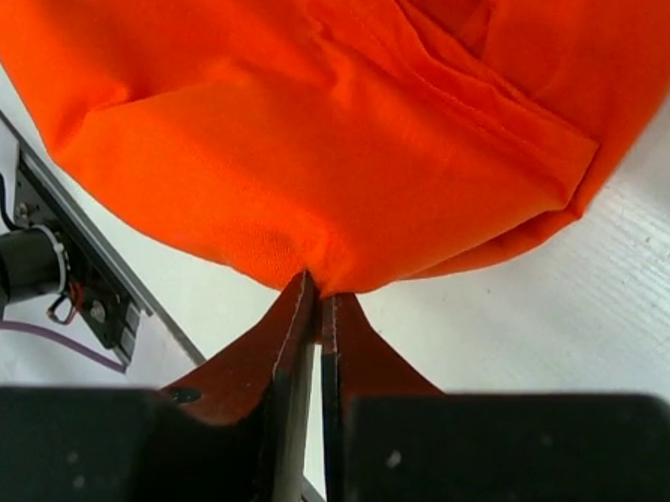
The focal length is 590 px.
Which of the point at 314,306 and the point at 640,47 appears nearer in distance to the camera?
the point at 314,306

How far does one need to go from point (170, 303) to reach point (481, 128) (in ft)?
0.995

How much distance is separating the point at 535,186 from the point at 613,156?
0.029m

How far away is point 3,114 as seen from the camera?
0.581m

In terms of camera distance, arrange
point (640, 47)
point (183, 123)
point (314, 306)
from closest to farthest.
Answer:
point (314, 306), point (183, 123), point (640, 47)

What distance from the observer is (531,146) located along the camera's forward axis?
0.220 meters

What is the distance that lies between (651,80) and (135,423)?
213mm

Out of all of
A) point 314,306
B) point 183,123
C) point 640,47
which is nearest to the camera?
point 314,306

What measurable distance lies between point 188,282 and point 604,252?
0.960ft

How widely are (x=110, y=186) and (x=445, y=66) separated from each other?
0.134 m

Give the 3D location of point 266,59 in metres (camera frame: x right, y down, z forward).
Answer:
(-0.024, -0.066, 0.198)

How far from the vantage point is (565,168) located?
0.216 metres

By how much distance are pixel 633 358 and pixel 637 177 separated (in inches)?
2.80

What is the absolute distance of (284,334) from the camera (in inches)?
3.98

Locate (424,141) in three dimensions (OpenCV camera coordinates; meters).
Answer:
(0.031, -0.038, 0.202)

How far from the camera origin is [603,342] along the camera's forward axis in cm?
23.4

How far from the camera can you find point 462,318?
0.907 feet

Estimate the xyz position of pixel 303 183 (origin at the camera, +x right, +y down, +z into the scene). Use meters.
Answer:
(-0.008, -0.018, 0.153)

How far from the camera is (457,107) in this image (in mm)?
226

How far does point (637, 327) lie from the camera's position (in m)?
0.223

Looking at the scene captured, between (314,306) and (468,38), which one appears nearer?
(314,306)

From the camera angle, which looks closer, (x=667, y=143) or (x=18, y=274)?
(x=667, y=143)

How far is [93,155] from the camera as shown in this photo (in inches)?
6.78
